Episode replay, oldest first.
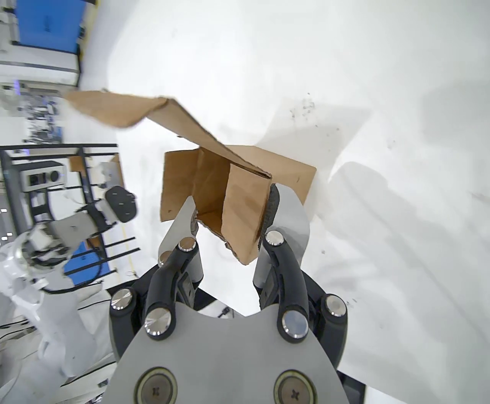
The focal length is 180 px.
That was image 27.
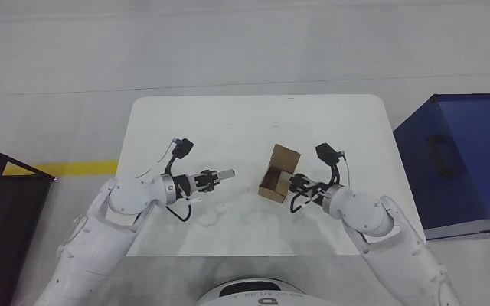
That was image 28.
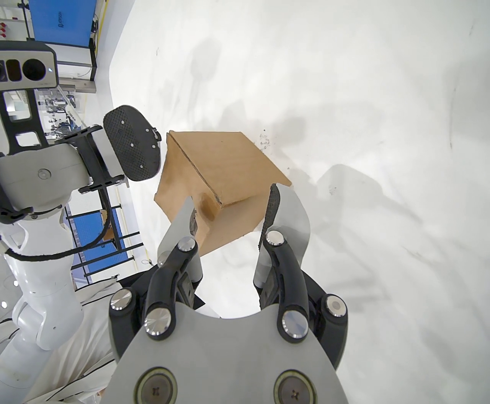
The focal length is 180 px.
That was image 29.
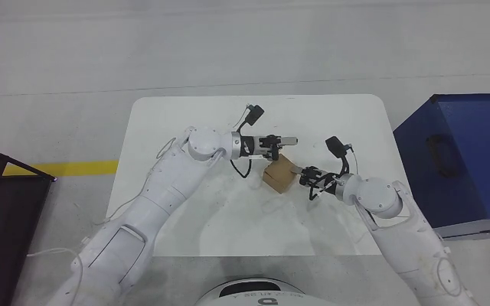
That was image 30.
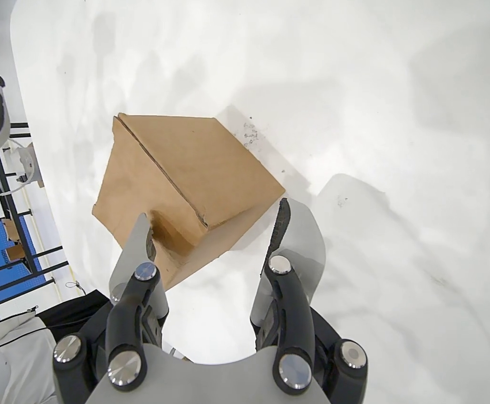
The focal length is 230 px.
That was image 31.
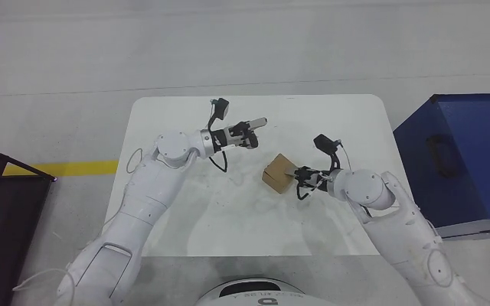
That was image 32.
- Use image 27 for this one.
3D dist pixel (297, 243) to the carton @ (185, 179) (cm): 11.8
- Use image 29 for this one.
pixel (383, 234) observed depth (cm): 11.4
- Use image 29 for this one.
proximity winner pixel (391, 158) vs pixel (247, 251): pixel (391, 158)
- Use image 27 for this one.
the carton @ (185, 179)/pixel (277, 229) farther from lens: carton @ (185, 179)
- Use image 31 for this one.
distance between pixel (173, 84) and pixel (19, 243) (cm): 149.4
